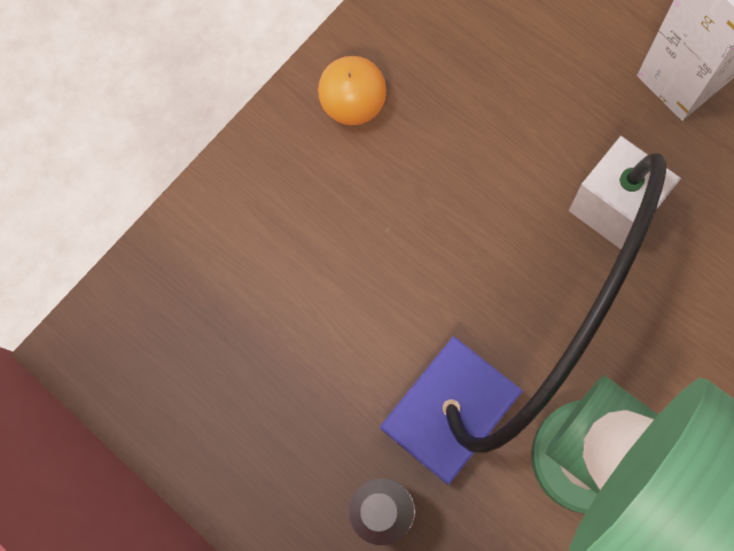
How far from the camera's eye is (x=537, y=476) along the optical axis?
0.870 metres

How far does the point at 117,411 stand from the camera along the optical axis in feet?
3.050

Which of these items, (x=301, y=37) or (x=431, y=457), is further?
(x=301, y=37)

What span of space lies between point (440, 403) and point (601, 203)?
0.243m

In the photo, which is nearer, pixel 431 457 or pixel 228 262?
pixel 431 457

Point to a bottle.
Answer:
(381, 512)

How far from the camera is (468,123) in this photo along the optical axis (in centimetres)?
98.0

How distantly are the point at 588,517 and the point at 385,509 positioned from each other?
1.397 feet

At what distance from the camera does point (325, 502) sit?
0.895m

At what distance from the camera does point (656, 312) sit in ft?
3.016

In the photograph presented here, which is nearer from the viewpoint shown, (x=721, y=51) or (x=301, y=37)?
(x=721, y=51)

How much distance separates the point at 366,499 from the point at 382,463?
0.478 ft

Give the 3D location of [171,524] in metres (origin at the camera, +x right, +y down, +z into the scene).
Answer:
(-0.178, 0.226, 0.843)

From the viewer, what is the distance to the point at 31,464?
670mm

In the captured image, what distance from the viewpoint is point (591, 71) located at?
98.5 cm

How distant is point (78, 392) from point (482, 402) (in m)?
0.406

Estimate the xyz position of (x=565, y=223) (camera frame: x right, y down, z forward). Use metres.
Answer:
(0.204, -0.054, 0.947)

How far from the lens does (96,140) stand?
1.883 metres
